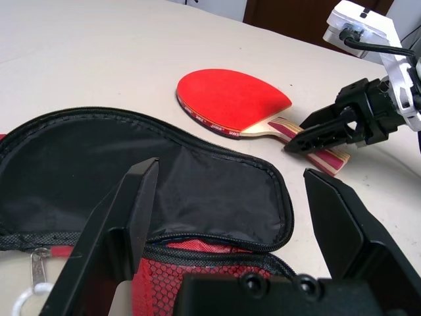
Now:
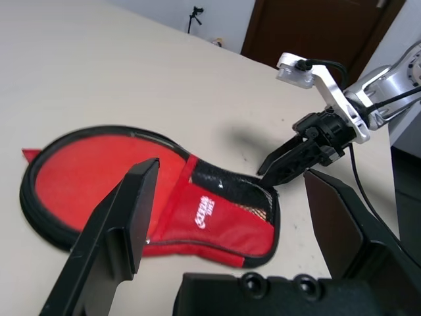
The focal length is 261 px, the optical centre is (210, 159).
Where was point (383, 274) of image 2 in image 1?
on the gripper
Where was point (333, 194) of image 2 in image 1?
on the gripper
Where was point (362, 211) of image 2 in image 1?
on the gripper
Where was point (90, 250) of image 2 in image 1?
on the gripper
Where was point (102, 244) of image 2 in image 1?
on the gripper
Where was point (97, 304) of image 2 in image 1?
on the gripper
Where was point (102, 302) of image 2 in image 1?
on the gripper
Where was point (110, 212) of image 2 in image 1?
on the gripper
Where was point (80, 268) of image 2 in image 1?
on the gripper
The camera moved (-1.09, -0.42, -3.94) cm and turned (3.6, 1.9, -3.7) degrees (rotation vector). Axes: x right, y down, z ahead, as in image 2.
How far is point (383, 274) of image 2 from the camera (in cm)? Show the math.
Same point in image 1: it moves with the camera, so can't triangulate
Depth by eye ~ 7.6 cm
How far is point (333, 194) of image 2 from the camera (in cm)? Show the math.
Same point in image 1: it moves with the camera, so can't triangulate
Depth by eye ~ 9.9 cm
